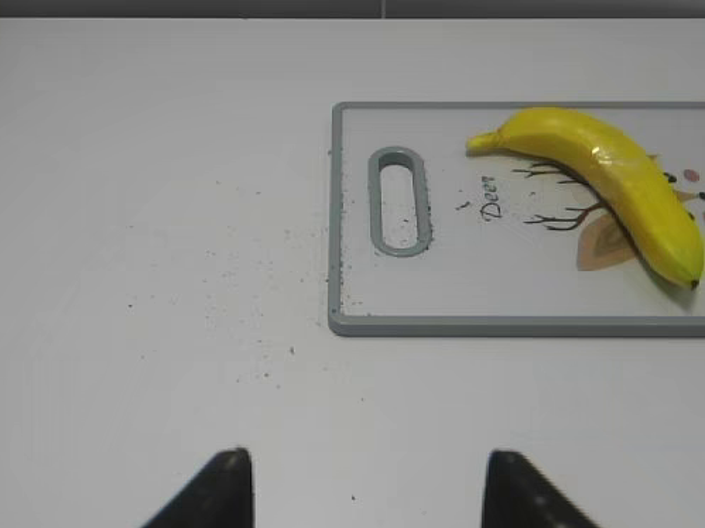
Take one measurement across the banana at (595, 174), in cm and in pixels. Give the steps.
True size ≈ 16.1 cm
Opposite edges: (509, 119), (703, 243)
Size in pixels = √((703 - 509)² + (243 - 119)²) = 230 px
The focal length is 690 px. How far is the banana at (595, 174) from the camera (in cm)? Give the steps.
Depth = focal length × true size / size in pixels = 690 × 16.1 / 230 = 48.3 cm
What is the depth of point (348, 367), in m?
0.399
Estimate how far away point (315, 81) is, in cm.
58.0
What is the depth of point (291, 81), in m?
0.580
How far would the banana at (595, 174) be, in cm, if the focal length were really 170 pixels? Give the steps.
Depth = focal length × true size / size in pixels = 170 × 16.1 / 230 = 11.9 cm
